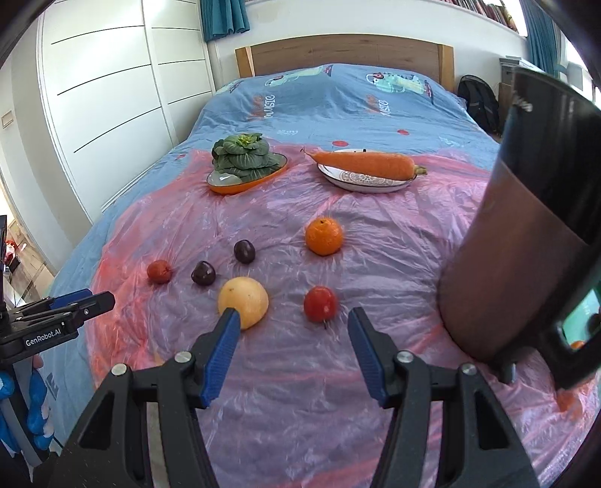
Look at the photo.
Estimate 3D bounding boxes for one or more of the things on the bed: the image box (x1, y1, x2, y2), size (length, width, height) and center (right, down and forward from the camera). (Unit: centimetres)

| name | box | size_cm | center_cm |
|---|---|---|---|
| red cherry tomato | [304, 286, 338, 322] | [3.0, 2.5, 2.0] | [1.8, 5.6, 20.5] |
| dark purple fruit | [234, 239, 255, 264] | [2.2, 2.0, 1.7] | [-6.5, 1.0, 27.0] |

